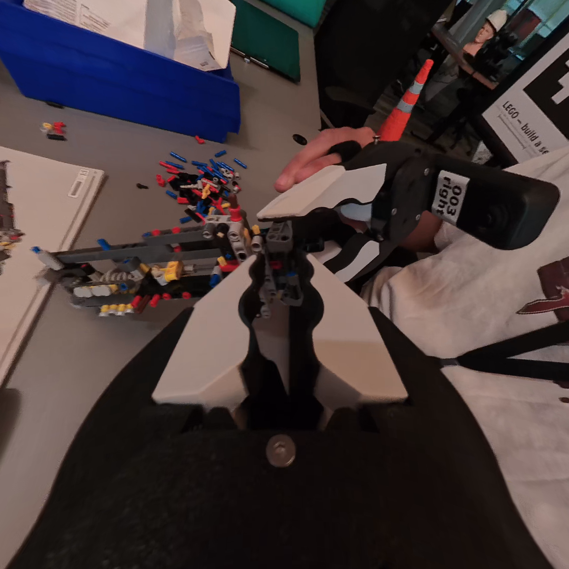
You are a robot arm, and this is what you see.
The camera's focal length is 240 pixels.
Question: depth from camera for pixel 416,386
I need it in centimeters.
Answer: about 6.7 cm

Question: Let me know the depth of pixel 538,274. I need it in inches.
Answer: about 9.2 in

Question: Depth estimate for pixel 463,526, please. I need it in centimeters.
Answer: about 4.0 cm

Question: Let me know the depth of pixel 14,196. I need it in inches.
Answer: about 10.1 in

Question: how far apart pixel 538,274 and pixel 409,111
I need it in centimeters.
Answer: about 208.3 cm

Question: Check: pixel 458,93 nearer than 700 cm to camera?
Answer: yes

